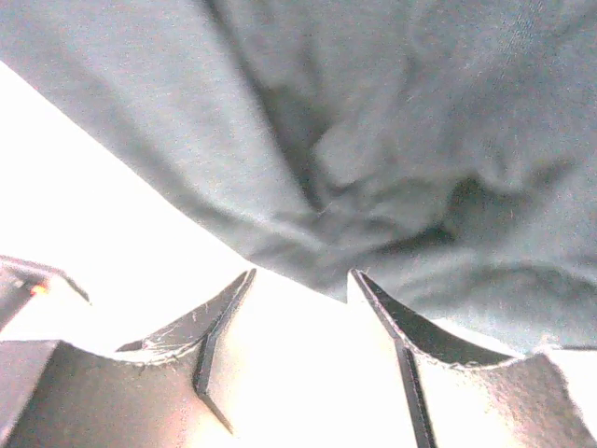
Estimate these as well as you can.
1. Any rumpled cloth in view?
Yes
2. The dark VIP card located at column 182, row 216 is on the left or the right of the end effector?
Not in frame
